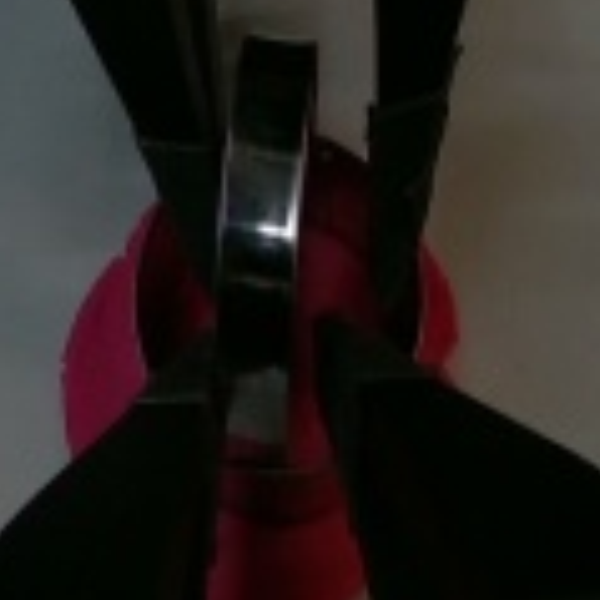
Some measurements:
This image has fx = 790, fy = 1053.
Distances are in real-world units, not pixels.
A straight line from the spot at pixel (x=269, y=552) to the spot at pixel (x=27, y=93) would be 11.8 centimeters long.
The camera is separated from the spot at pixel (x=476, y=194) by 19.6 centimeters.
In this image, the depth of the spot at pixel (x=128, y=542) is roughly 8.9 centimeters.
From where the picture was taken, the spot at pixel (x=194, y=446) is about 11.3 centimeters away.
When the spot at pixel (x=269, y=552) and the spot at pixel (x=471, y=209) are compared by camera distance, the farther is the spot at pixel (x=471, y=209).
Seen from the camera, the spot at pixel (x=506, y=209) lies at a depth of 19.5 centimeters.
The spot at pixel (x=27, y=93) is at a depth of 20.9 centimeters.
